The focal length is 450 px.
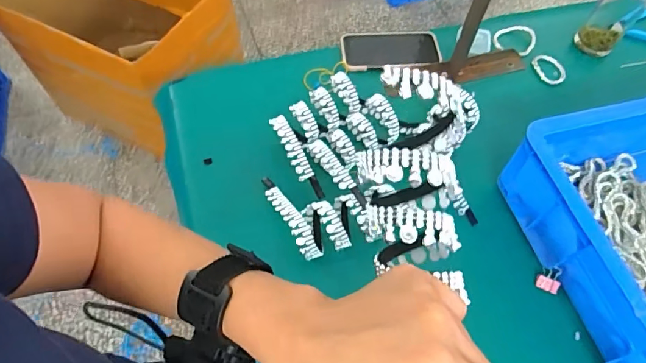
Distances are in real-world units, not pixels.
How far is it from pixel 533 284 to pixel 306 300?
41.3cm

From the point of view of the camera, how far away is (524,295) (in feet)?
1.827

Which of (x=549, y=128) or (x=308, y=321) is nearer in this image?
(x=308, y=321)

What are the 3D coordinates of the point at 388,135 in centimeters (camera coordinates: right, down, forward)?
(9.3, -6.5, 64.0)

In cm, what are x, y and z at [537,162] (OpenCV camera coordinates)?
(25.1, -2.2, 52.8)

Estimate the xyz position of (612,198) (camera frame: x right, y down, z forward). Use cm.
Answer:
(36.2, 2.2, 56.3)

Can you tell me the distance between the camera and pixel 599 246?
0.463m

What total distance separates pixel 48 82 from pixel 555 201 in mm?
1394

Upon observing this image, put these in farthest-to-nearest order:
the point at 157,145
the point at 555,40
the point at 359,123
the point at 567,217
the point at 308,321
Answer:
the point at 157,145, the point at 555,40, the point at 359,123, the point at 567,217, the point at 308,321

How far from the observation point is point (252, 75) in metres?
0.691

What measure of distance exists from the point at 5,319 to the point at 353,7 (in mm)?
1784

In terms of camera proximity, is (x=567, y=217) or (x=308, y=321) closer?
(x=308, y=321)

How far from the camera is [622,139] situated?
0.591 m

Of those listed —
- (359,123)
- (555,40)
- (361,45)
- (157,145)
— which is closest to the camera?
(359,123)

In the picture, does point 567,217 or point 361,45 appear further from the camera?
point 361,45

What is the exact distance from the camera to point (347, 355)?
8.32 inches

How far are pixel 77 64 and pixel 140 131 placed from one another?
262 mm

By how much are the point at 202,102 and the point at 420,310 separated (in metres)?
0.556

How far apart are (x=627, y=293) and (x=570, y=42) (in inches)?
20.04

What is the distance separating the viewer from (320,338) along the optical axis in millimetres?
221

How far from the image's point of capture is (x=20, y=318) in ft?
0.594

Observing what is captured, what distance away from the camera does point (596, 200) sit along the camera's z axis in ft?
1.833

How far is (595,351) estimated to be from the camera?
0.518 m
